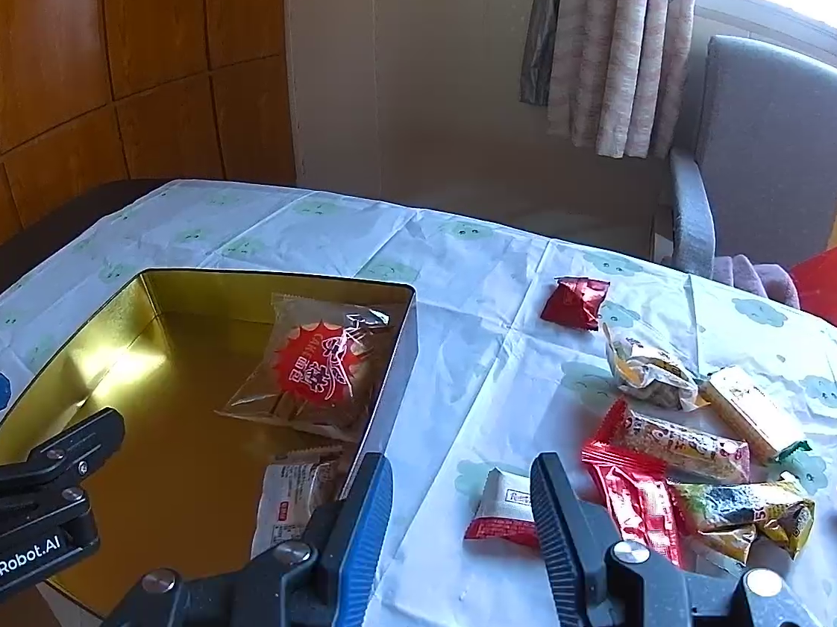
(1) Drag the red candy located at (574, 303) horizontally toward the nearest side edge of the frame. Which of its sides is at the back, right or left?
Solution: left
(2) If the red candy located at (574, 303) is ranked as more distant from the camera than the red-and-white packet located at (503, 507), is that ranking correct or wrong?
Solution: correct
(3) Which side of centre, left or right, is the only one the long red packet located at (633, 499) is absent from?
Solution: left
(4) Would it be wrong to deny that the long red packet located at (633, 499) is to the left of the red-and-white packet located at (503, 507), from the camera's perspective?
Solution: no
